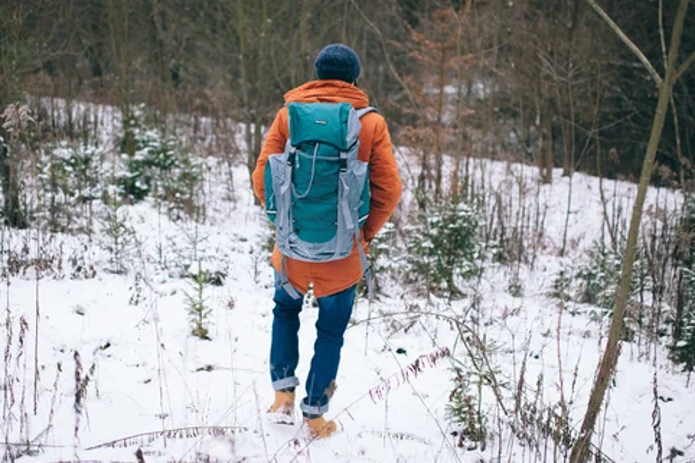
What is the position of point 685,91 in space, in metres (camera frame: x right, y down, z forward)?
(7.60, -3.16, 11.27)

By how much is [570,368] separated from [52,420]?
12.3 ft

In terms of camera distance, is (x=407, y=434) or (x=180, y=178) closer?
(x=407, y=434)

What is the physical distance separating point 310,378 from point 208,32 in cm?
903

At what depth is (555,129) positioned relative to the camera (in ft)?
52.9

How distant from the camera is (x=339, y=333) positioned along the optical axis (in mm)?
2479

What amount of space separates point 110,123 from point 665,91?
42.5 ft

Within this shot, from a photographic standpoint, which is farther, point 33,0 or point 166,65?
point 166,65

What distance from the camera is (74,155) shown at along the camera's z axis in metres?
7.47

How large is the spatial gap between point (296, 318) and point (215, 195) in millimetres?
6883

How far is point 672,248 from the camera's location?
21.1 ft

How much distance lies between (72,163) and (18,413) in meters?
5.97

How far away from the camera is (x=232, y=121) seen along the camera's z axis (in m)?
12.5

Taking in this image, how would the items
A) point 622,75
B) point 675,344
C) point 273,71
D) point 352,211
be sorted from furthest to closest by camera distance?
point 622,75, point 273,71, point 675,344, point 352,211

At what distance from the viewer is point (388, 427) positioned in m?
2.81

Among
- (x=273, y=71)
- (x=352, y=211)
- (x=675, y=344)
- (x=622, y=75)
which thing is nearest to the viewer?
(x=352, y=211)

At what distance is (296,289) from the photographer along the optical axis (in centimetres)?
249

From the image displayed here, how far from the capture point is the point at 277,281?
2478 mm

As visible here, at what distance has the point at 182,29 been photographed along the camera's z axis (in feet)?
45.2

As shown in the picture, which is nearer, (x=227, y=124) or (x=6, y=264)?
(x=6, y=264)

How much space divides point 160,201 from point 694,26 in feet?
39.4

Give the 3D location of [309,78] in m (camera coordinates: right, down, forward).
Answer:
(-0.96, -3.80, 11.88)

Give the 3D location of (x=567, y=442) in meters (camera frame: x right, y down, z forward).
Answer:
(0.98, 0.94, 2.21)
